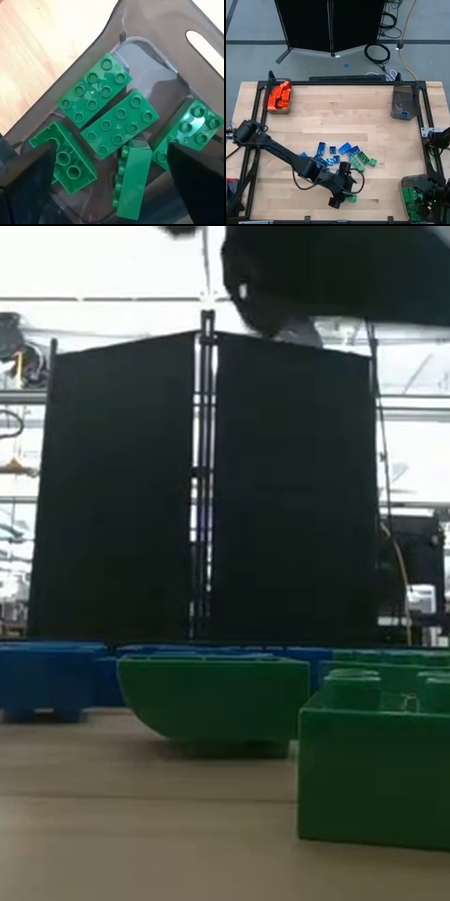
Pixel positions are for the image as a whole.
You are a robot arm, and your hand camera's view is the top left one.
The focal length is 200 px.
Is the gripper going to be short of the grey bin at x=218, y=53 even after moving 21 cm in the direction it points? Write 1 for yes and 0 for no.
0
Does pointing the jaws straight at the grey bin at x=218, y=53 require an upward or a downward shift in the gripper camera image?
up
By how much, and which way, is the grey bin at x=218, y=53 off to the side of the gripper?
10.0 cm to the right
